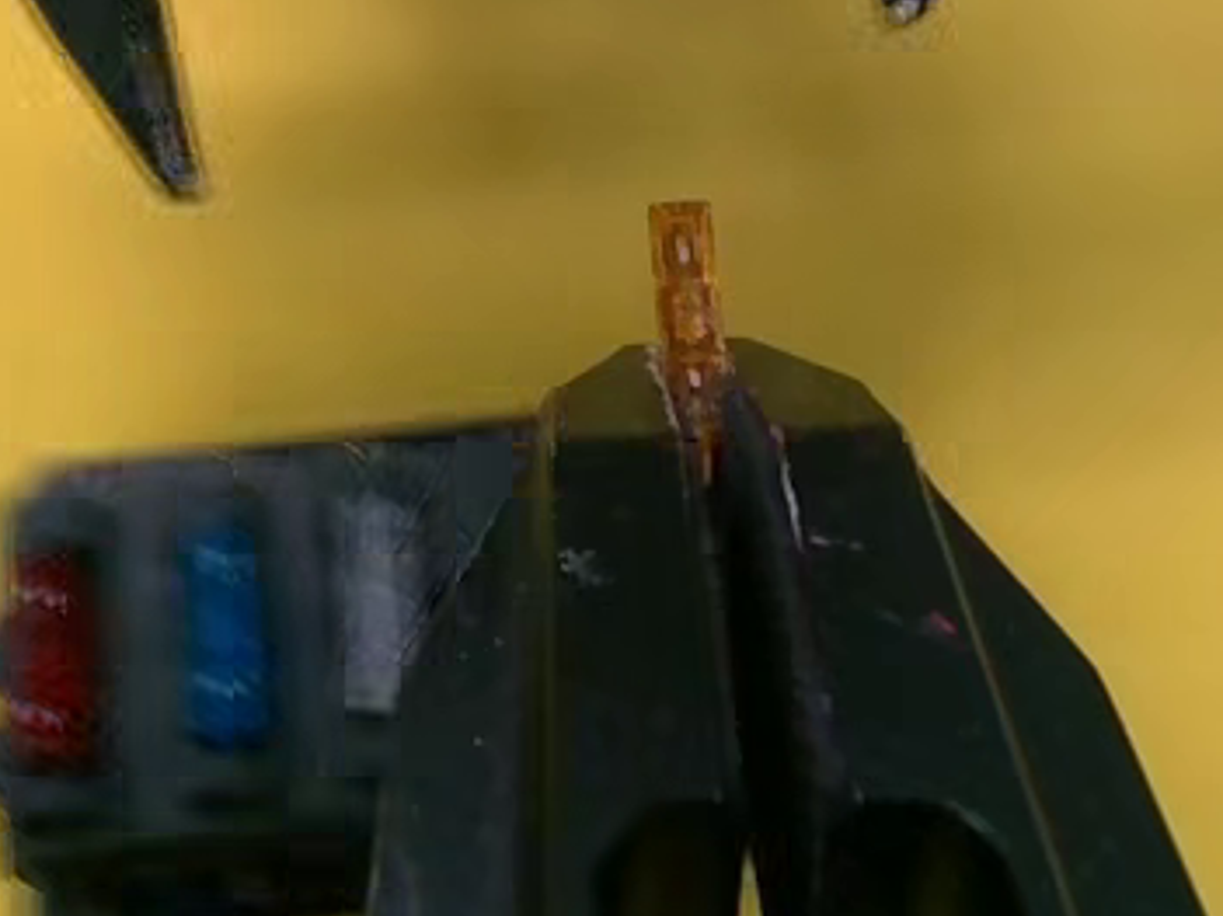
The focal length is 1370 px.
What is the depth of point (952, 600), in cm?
6.7
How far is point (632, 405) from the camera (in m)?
0.081
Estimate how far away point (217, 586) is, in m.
0.123
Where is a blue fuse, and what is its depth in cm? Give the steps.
Pixel: (231, 677)
Endpoints: (224, 520), (229, 746)
Span in the image = √((229 − 224)² + (746 − 520)²) = 226 px
True span ≈ 2.0 cm
Distance = focal length × true span ÷ span in the image = 1370 × 2.0 ÷ 226 = 12.1 cm
